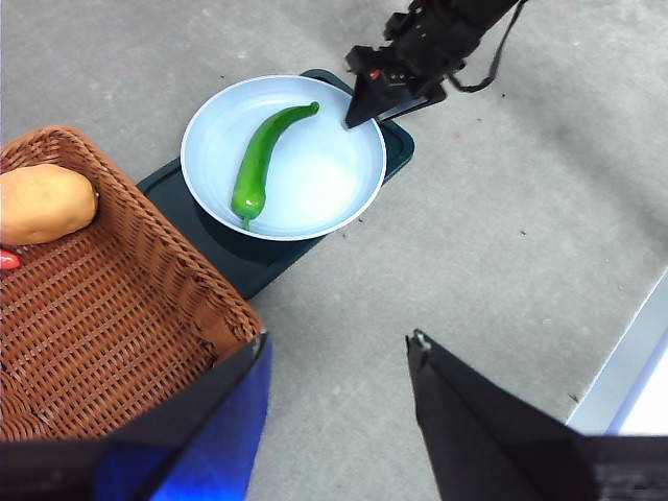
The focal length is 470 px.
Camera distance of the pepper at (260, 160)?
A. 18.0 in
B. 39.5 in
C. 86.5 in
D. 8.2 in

A.

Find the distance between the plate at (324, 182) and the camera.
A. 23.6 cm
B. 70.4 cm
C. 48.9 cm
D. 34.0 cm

C.

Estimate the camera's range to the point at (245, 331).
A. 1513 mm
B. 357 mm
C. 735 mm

B.

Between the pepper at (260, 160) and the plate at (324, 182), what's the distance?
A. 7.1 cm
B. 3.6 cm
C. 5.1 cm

A.

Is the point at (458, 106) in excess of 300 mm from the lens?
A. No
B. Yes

B.

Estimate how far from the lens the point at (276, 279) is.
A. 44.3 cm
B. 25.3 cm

A.

